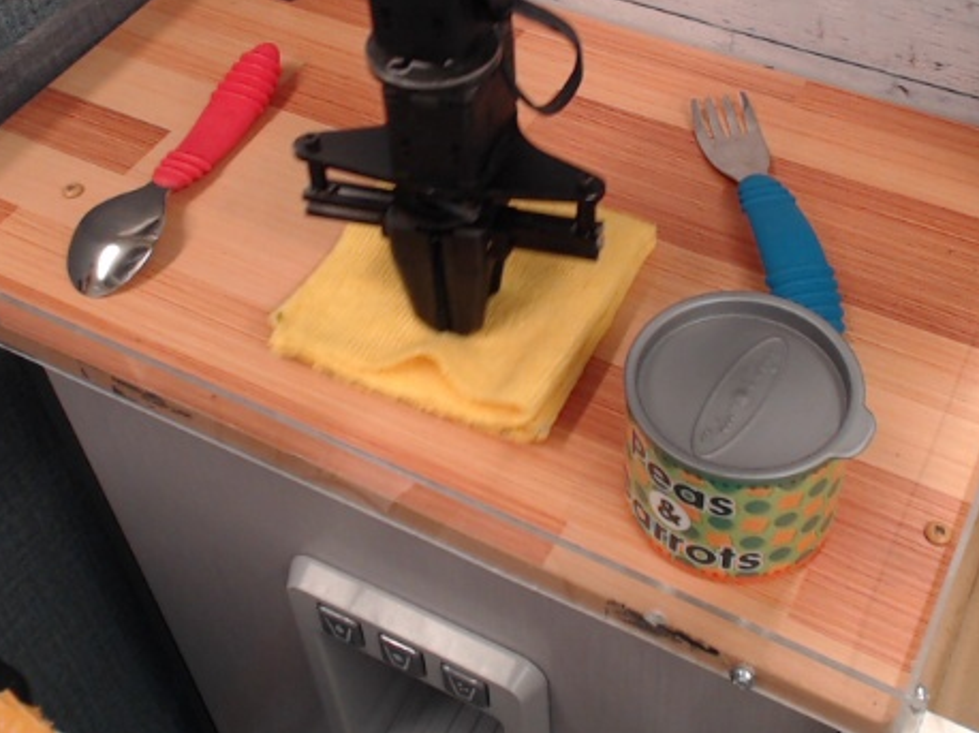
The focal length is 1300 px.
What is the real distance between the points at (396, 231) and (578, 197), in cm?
6.3
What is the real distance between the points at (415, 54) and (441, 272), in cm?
9.8
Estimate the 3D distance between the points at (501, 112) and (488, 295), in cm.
6.2
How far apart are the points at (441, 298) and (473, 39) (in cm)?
11.0
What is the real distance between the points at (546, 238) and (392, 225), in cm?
5.0
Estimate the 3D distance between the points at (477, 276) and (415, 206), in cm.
3.1
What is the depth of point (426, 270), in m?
0.432
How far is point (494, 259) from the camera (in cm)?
42.0
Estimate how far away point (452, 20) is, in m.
0.364
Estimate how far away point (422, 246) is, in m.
0.424
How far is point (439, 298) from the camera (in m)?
0.451
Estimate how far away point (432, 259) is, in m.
0.437
